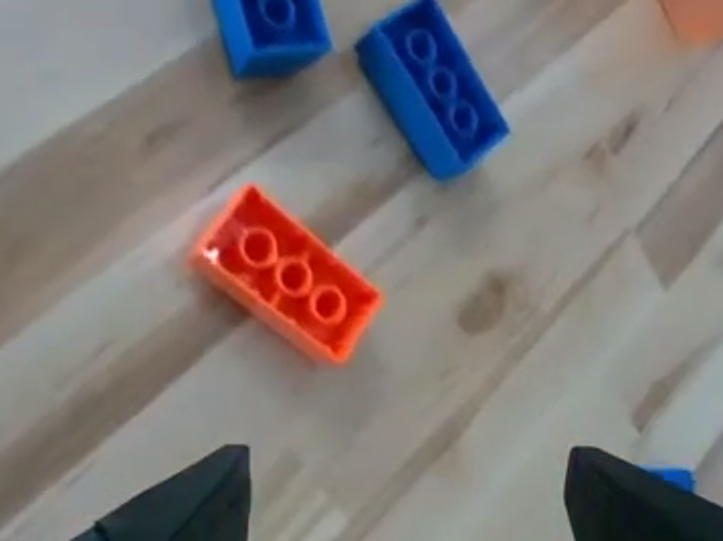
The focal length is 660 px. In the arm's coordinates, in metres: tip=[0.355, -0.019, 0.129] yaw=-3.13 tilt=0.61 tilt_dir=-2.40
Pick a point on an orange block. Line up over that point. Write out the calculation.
Orange block: pixel (261, 255)
Going straight down, the gripper lands at: (211, 435)
Offset right in the picture ≈ 0.013 m
Offset up in the picture ≈ 0.063 m
Picture right, in the arm's axes = (cos(yaw), sin(yaw)) = (cos(-3.13), sin(-3.13)) = (-1.000, -0.012)
Picture up, in the arm's axes = (-sin(yaw), cos(yaw)) = (0.012, -1.000)
Move = offset right · picture right + offset up · picture up = 0.013 · (-1.000, -0.012) + 0.063 · (0.012, -1.000) = (-0.012, -0.063) m
New position = tip + move = (0.355, -0.019) + (-0.012, -0.063) = (0.343, -0.082) m
Length of the move = √((-0.012)² + (-0.063)²) = 0.064 m
Lined up to begin with (within 0.02 m)? 0.064 ≥ 0.02, so no
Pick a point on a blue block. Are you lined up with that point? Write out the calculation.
Blue block: pixel (412, 57)
Going straight down, the gripper lands at: (211, 435)
Offset right in the picture ≈ 0.071 m
Offset up in the picture ≈ 0.144 m
Picture right, in the arm's axes = (cos(yaw), sin(yaw)) = (cos(-3.13), sin(-3.13)) = (-1.000, -0.012)
Picture up, in the arm's axes = (-sin(yaw), cos(yaw)) = (0.012, -1.000)
Move = offset right · picture right + offset up · picture up = 0.071 · (-1.000, -0.012) + 0.144 · (0.012, -1.000) = (-0.069, -0.145) m
New position = tip + move = (0.355, -0.019) + (-0.069, -0.145) = (0.286, -0.164) m
Length of the move = √((-0.069)² + (-0.145)²) = 0.161 m
Lined up (within 0.02 m)? 0.161 ≥ 0.02, so no
